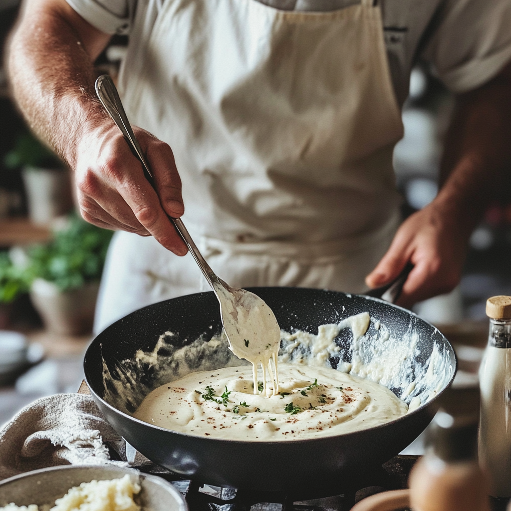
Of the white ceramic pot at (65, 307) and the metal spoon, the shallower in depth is the metal spoon.
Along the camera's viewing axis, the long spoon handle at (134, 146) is 2.3 feet out.
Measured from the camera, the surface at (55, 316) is 5.6 feet away.
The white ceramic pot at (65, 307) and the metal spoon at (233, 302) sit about 3.1 feet from each other.
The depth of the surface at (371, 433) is 2.0 feet.
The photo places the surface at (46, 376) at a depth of 5.3 feet.
